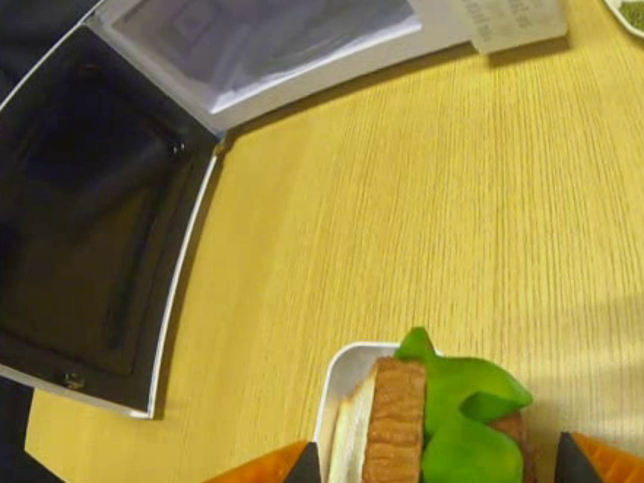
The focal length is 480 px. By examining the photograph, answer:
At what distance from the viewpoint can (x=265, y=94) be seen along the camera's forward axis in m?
0.46

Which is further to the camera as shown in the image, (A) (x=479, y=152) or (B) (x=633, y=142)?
(A) (x=479, y=152)

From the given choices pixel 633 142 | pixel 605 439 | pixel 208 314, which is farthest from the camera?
pixel 208 314

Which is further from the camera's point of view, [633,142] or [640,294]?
[633,142]

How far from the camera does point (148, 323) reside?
0.39 metres

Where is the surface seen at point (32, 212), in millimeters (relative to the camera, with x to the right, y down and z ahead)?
(-227, -26, 314)

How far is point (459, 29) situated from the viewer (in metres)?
0.35

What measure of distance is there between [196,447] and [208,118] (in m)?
0.36

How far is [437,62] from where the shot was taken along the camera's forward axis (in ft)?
1.30

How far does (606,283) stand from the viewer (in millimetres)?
214

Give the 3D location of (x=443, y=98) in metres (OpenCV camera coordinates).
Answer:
(0.097, -0.137, 0.367)

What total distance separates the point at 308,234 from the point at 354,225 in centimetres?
4.2

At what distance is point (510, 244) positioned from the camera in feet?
0.86

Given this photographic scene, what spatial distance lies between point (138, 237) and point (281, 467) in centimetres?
32.4

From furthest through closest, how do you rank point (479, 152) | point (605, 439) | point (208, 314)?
point (208, 314), point (479, 152), point (605, 439)

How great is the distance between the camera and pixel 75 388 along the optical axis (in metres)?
0.30

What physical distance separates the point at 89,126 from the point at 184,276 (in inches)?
7.11

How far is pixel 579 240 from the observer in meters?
0.24

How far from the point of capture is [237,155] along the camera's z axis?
0.50 m

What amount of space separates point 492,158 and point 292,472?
0.862 feet

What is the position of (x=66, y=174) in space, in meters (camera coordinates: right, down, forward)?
(-0.216, -0.062, 0.348)

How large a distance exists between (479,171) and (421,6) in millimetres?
165
